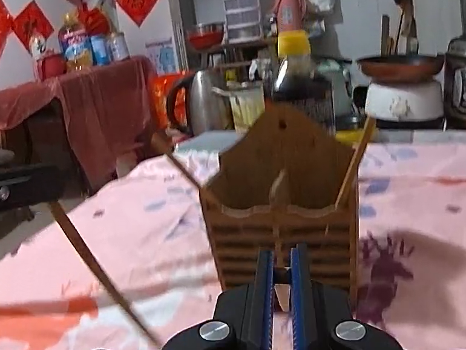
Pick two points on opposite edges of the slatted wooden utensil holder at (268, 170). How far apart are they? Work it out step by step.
Actual span ≈ 14.4 cm
Edges: (200, 199), (357, 204)
Apparent span = √((357 − 200)² + (204 − 199)²) = 157 px
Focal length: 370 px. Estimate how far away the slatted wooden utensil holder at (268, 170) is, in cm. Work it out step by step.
Distance = focal length × actual span / apparent span = 370 × 14.4 / 157 = 33.9 cm
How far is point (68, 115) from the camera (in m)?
1.594
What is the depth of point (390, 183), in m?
0.585
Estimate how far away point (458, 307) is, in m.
0.315
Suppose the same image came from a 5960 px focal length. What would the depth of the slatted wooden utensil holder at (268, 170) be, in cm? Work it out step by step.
Distance = focal length × actual span / apparent span = 5960 × 14.4 / 157 = 546.6 cm
